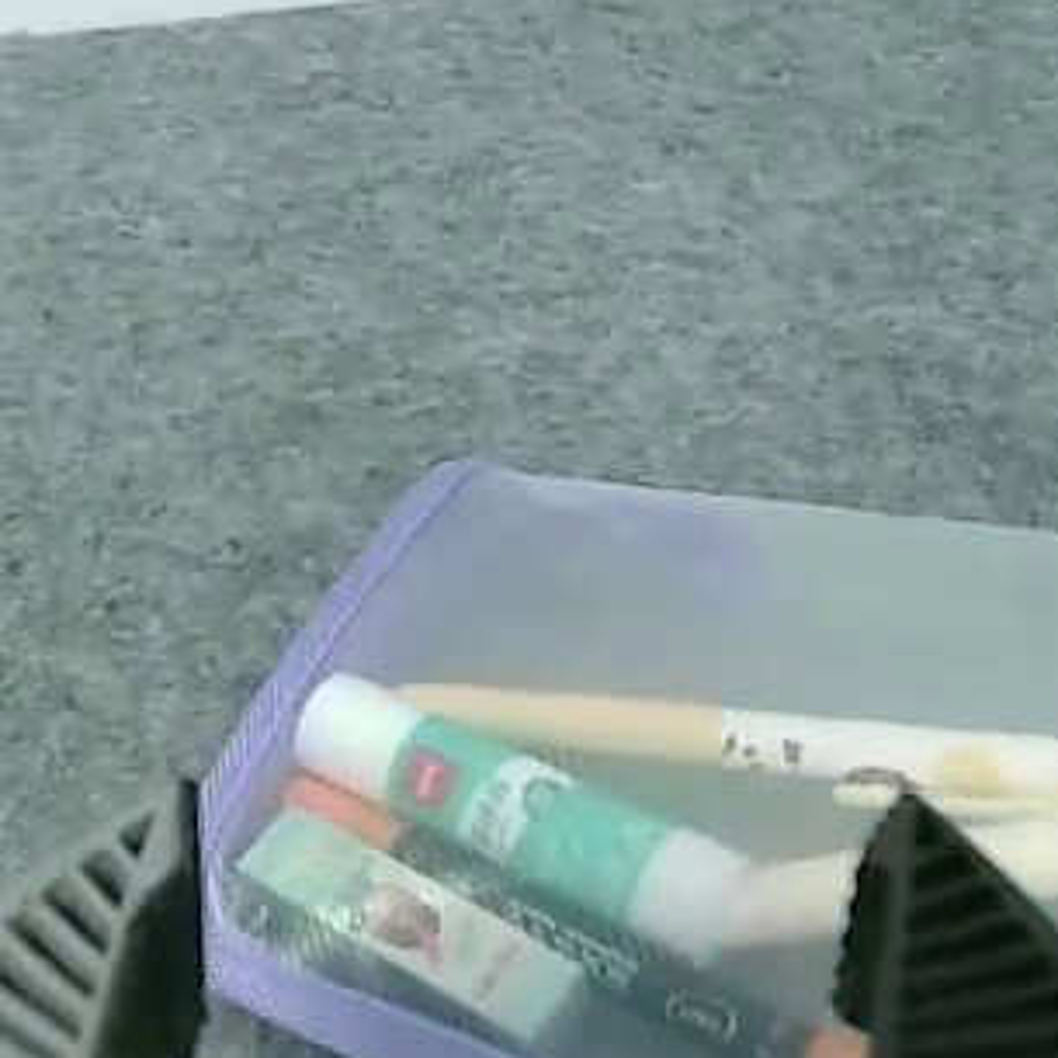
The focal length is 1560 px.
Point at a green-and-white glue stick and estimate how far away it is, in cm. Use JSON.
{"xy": [615, 858], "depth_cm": 25.4}
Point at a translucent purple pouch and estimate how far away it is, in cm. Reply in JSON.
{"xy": [737, 667], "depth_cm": 30.3}
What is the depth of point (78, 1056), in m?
0.096
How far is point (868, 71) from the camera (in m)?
0.446
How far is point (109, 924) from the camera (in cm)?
10.9
